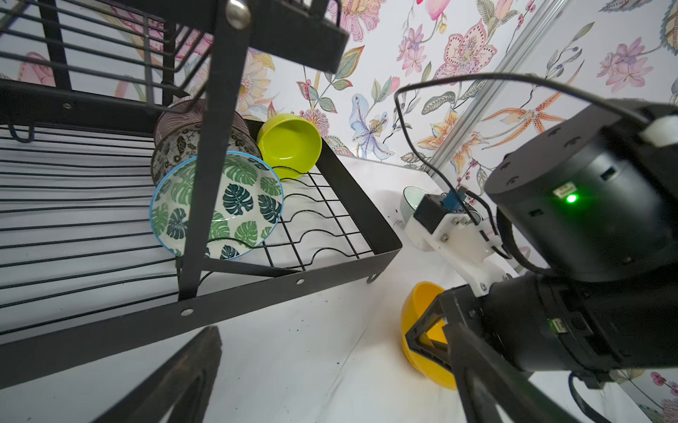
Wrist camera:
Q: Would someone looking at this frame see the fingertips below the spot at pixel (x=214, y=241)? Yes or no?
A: Yes.
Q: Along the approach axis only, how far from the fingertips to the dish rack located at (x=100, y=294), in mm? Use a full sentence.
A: The dish rack located at (x=100, y=294) lies ahead of the gripper tips, along the gripper axis, by 94 mm.
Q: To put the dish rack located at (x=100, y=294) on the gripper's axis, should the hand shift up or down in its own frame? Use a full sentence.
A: In gripper coordinates, the vertical direction toward the dish rack located at (x=100, y=294) is down.
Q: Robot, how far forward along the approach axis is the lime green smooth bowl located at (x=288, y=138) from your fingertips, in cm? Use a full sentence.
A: Depth-wise, along the approach, the lime green smooth bowl located at (x=288, y=138) lies in front of the fingers by 36 cm.
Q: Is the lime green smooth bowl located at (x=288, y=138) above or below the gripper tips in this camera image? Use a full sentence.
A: In the camera image, the lime green smooth bowl located at (x=288, y=138) is above the gripper tips.
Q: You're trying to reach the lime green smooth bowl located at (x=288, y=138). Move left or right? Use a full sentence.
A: Relative to the end effector, the lime green smooth bowl located at (x=288, y=138) falls on the left.
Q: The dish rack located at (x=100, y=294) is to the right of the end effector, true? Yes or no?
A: no
